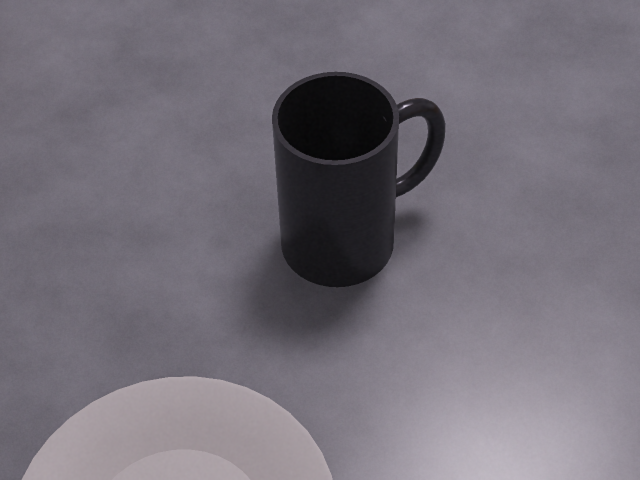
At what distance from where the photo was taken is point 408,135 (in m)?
0.780

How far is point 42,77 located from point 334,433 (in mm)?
324

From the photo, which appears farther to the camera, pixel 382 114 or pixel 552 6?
pixel 552 6

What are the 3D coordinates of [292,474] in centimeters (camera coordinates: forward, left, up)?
(62.5, 1.4, -11.7)

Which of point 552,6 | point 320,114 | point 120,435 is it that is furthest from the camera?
point 552,6

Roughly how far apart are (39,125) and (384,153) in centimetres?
26.2

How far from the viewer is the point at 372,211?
26.23 inches

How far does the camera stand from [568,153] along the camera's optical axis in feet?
2.520

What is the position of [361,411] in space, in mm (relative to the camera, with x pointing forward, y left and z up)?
(661, -22, -90)

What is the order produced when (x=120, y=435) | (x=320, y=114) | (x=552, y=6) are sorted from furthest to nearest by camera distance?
(x=552, y=6) → (x=320, y=114) → (x=120, y=435)

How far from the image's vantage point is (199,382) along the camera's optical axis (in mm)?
652

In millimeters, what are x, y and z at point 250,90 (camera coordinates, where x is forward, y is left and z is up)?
(807, 45, 96)

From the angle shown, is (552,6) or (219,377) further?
(552,6)

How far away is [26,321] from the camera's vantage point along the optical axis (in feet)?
2.298

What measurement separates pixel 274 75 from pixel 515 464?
31.0cm

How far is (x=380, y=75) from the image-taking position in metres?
0.813

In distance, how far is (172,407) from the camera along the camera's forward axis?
0.649 metres

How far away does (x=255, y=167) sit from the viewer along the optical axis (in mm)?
766

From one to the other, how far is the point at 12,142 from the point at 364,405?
0.288 meters

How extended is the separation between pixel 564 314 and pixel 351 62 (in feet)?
0.758

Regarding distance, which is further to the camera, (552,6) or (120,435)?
(552,6)

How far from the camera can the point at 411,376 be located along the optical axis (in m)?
0.673

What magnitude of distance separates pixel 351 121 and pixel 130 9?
239 mm
